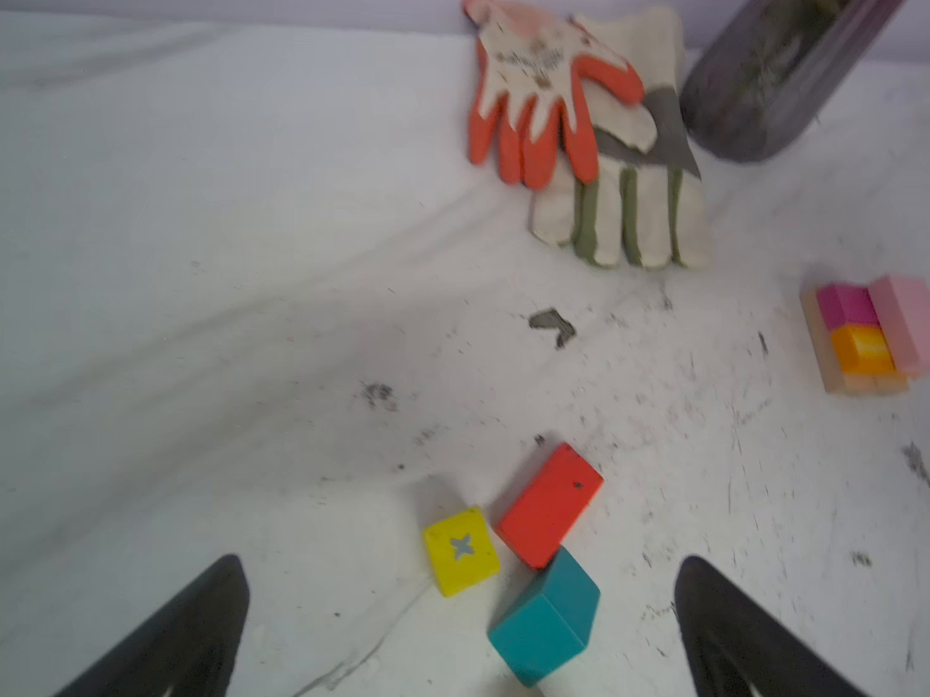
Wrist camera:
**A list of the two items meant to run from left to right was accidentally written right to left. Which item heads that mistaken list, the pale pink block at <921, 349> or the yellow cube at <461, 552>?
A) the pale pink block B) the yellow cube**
A

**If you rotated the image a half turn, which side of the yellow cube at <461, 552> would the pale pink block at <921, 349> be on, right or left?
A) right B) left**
B

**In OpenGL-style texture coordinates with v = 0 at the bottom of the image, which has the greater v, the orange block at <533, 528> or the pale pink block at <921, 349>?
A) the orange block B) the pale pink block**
B

